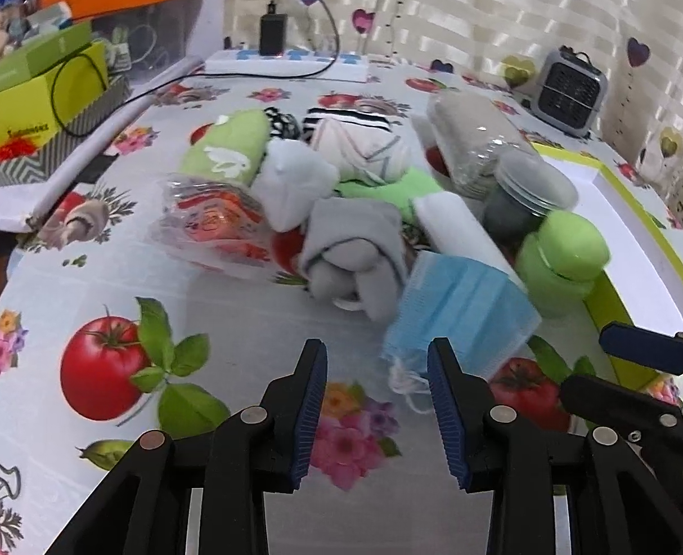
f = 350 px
how far point 314,7 from the white folded cloth at 452,220
Roughly is fine. Say it as you would aloud.
five hundred three millimetres

Tell me the distance from the viewpoint to the white folded cloth at 452,220. Roughly is fine. Say it as you would aloud.
two hundred thirty-one millimetres

Find the distance between the green cloth at 232,150 and the camera. Roughly is fine. Say it as you would aloud.
two hundred fifty-three millimetres

closer one? the blue face mask at 457,313 / the table at 241,305
the blue face mask

Can you tell how much farther the camera is from the striped rolled sock at 362,139 than from the green lidded jar at 564,260? Roughly is fine. Say it as you would aloud.
seventy-four millimetres

What distance separates the blue face mask at 457,313 from the table at 241,305? Roughly is fine. Say it as you would aloud.
one hundred twenty-three millimetres

depth from camera for point 351,374
Roughly is fine. Say it as you would aloud.
one hundred eighty millimetres

Tell me the distance between the striped rolled sock at 362,139 and the green lidded jar at 564,260. Roughly is fine. Say it as you would aloud.
one hundred sixty-nine millimetres

